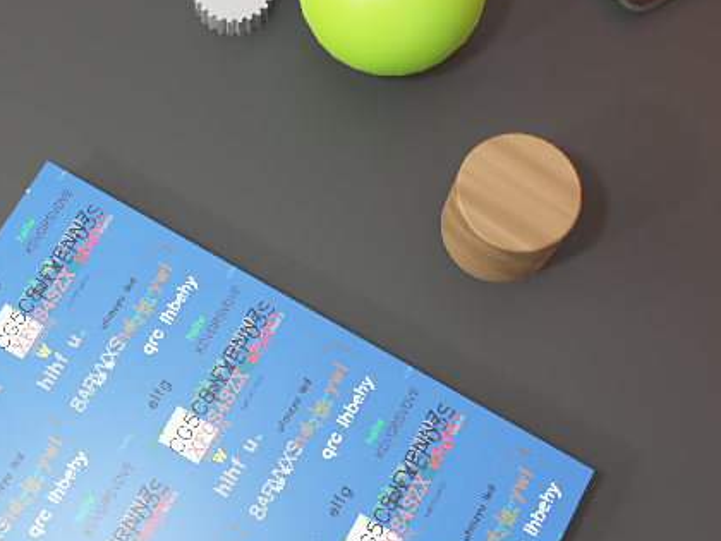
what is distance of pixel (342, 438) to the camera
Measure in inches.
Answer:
18.8 inches
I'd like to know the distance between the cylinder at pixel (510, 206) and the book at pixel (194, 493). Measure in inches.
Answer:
6.4 inches
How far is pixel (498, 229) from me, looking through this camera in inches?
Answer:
18.7 inches
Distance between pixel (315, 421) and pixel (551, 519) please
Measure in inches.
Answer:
3.8 inches
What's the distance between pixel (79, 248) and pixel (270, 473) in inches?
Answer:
4.6 inches
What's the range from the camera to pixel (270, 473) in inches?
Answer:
18.6 inches
